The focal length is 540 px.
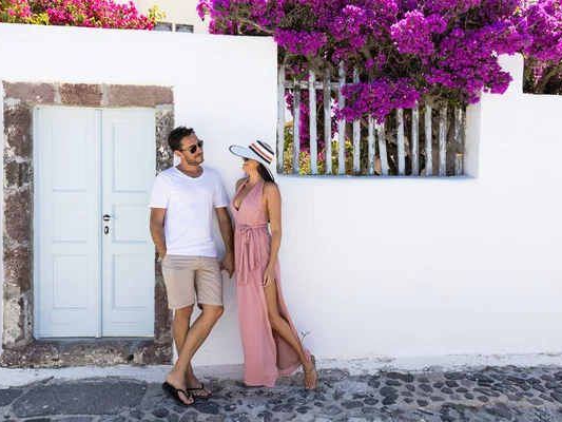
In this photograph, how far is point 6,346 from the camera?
414 centimetres

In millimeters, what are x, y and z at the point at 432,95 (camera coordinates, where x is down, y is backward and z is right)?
(-978, -4550, 1287)

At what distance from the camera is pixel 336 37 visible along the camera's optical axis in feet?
13.8

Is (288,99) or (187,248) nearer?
(187,248)

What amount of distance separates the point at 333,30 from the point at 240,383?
2.81m

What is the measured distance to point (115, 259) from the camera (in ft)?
14.4

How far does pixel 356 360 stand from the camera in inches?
173

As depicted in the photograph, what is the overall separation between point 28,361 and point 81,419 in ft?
2.99

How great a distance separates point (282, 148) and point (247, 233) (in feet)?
3.06

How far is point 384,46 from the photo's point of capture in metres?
4.45

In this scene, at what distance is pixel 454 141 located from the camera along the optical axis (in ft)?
15.4

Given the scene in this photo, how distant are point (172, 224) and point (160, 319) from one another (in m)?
0.90

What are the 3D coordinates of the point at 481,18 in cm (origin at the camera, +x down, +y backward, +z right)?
(-159, -442, 165)

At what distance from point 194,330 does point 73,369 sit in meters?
1.12

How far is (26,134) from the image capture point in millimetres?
4107

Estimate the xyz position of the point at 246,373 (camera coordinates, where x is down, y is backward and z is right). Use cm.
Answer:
(118, -393, -25)

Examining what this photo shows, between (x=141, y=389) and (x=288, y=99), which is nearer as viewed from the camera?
(x=141, y=389)

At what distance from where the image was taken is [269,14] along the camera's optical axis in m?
4.18

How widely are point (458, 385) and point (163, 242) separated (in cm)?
242

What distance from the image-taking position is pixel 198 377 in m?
4.19
